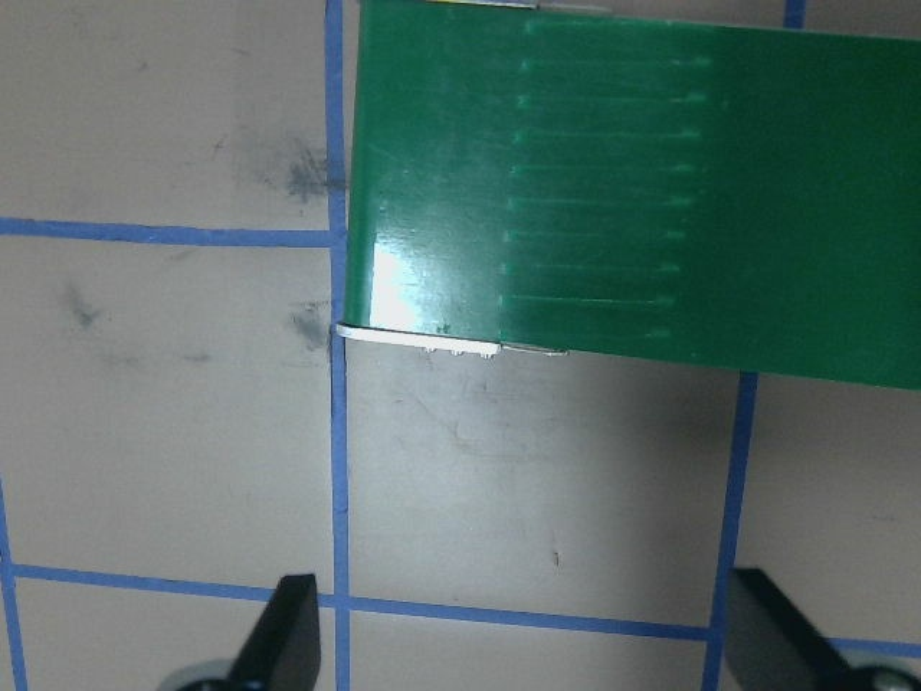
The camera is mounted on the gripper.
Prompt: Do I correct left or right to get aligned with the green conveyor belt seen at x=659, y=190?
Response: right

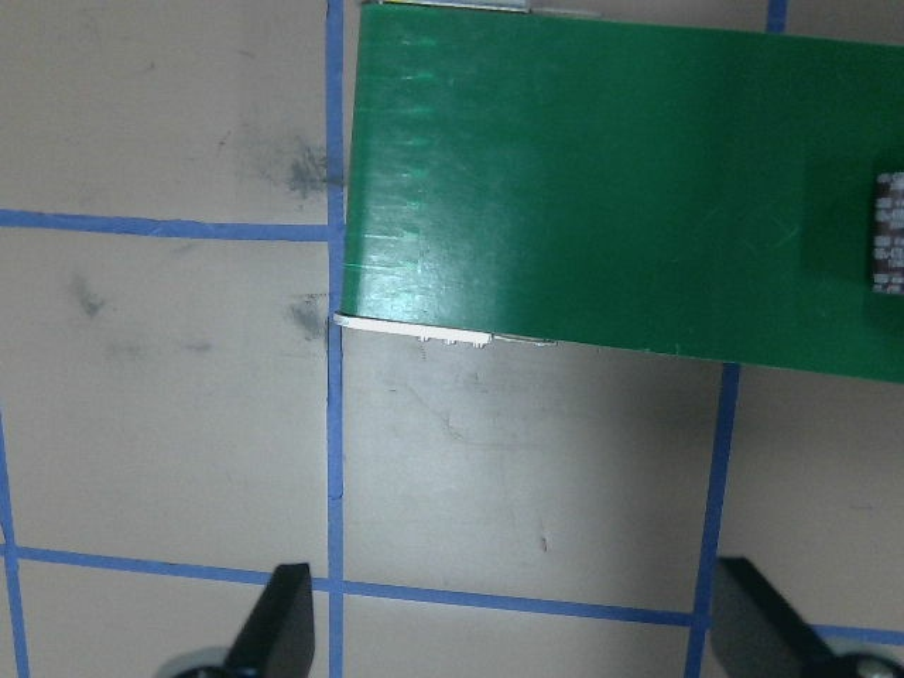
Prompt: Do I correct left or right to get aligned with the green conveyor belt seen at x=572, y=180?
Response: right

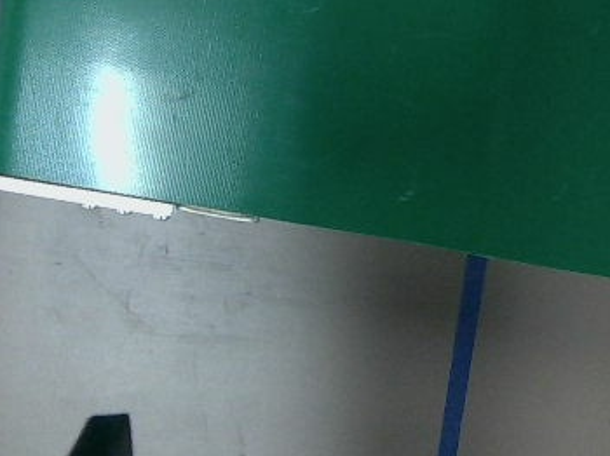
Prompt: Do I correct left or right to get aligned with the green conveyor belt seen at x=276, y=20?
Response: left

